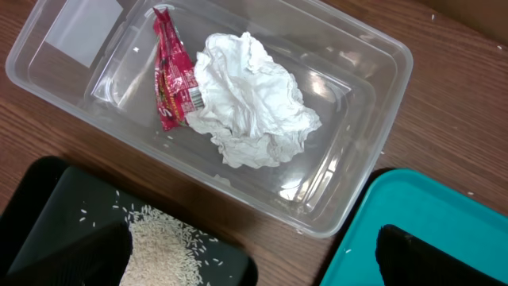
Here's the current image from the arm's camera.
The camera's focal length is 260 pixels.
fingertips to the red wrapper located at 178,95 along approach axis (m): 0.222
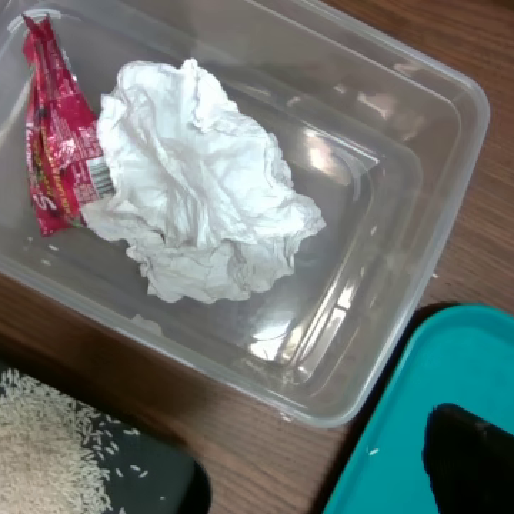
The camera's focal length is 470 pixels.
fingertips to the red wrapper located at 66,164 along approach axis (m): 0.222
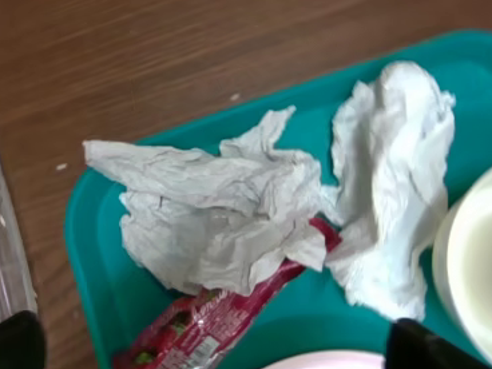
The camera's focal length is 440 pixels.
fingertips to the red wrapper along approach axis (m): 0.095
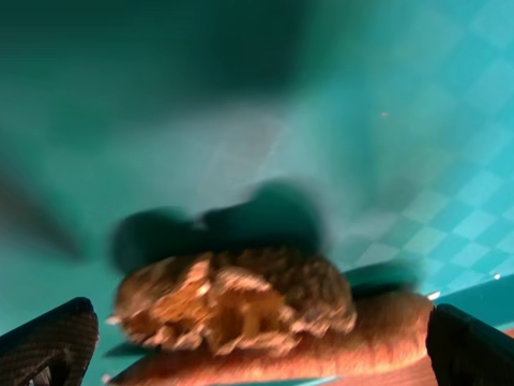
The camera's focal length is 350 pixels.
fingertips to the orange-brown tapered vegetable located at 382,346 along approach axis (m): 0.012
